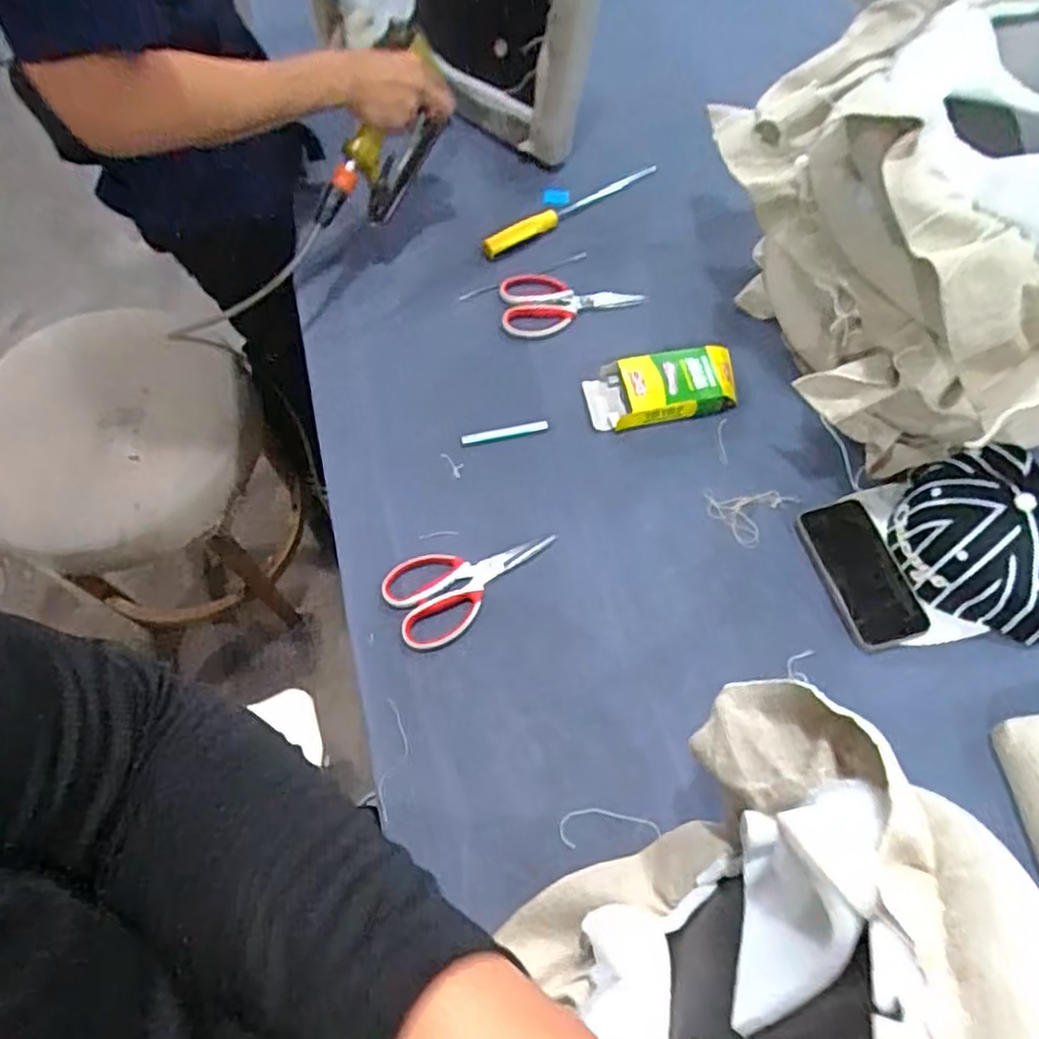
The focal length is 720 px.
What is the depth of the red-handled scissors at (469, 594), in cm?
79.6
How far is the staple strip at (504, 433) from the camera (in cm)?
86.8
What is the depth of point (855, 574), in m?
0.768
